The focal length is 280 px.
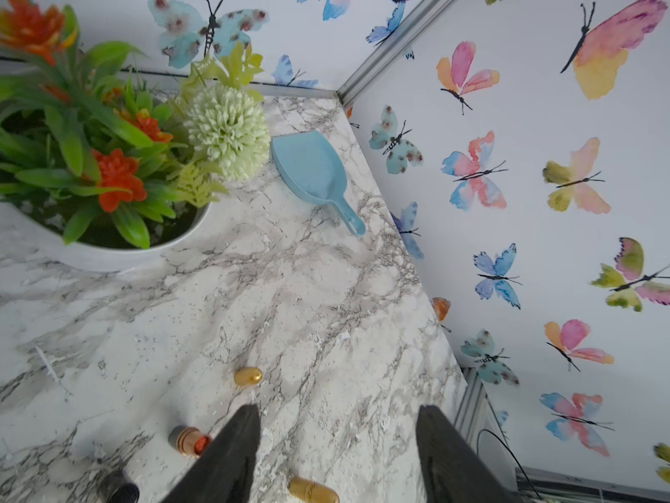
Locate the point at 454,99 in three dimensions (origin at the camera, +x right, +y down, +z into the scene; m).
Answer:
(0.241, -0.287, 0.572)

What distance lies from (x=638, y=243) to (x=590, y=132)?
196 millimetres

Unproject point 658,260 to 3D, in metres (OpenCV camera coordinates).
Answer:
(0.543, 0.014, 0.468)

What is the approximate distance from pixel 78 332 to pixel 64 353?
0.65 inches

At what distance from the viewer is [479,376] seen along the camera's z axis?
2.397 feet

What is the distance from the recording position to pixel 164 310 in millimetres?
289

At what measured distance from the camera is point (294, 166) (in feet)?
1.530

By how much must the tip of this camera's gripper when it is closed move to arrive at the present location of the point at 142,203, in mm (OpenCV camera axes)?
(-118, -80, 78)

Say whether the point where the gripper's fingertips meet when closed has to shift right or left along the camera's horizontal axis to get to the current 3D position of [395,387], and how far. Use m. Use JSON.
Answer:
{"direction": "right", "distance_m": 0.109}

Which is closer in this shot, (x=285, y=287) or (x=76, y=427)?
(x=76, y=427)

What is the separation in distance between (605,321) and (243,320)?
0.664m

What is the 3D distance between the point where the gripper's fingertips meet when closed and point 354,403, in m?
0.372

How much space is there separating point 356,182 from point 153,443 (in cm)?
49.8

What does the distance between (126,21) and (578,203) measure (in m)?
0.704

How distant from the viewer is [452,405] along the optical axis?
0.613 m

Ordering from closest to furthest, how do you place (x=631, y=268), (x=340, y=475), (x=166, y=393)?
(x=166, y=393)
(x=340, y=475)
(x=631, y=268)

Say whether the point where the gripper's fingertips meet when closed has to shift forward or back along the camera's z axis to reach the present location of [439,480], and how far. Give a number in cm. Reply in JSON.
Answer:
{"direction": "back", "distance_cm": 2.1}

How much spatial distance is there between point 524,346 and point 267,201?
2.104ft

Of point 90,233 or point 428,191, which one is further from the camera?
point 428,191

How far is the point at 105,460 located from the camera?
0.229 meters

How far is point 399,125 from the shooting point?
0.651 metres

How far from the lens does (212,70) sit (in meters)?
0.229

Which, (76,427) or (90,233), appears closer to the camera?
(90,233)

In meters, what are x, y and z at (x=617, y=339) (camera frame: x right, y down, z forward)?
(0.543, 0.158, 0.534)

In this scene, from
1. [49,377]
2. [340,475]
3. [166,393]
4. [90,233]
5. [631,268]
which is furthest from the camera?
[631,268]

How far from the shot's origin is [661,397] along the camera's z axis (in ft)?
1.705

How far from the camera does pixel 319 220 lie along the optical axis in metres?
0.484
